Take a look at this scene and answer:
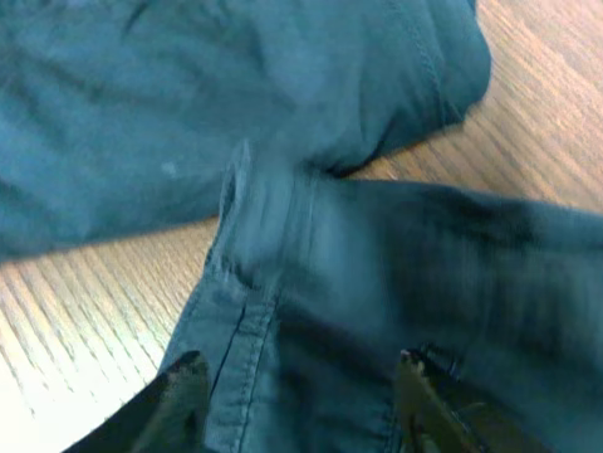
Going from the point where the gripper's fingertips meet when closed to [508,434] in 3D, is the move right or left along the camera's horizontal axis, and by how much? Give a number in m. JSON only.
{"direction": "right", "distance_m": 0.030}

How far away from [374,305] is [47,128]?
0.149 metres

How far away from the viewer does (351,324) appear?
0.575ft

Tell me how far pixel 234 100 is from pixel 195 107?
0.017 m

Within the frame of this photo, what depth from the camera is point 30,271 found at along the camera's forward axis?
7.00 inches

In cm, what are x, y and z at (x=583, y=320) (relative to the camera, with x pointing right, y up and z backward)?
(13.0, -4.3, -18.5)

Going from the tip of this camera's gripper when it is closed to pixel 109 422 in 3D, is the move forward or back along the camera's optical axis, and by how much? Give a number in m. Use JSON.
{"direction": "back", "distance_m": 0.034}

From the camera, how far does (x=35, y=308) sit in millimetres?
174

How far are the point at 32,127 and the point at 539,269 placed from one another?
22.5 centimetres

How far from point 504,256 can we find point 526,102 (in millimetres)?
92

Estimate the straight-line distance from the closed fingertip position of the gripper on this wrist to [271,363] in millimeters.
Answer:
74

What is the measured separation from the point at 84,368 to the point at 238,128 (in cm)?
11.8

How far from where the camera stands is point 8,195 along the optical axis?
149mm

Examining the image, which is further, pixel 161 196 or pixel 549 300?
pixel 549 300

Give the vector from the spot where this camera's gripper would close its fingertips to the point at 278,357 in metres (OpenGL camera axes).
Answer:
(-0.009, -0.020, -0.072)

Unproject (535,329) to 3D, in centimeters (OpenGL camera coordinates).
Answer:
(10.6, -4.6, -18.3)

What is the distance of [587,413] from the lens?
17.6 centimetres

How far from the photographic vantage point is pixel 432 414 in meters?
0.071

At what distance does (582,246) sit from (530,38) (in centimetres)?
12.5

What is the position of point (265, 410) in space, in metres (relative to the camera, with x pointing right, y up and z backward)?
(-0.014, -0.072, -0.160)

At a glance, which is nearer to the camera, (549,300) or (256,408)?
(256,408)

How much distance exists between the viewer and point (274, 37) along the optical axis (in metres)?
0.178

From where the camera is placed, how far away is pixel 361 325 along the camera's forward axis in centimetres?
17.5

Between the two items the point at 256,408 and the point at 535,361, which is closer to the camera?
the point at 256,408

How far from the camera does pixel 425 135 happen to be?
0.193m
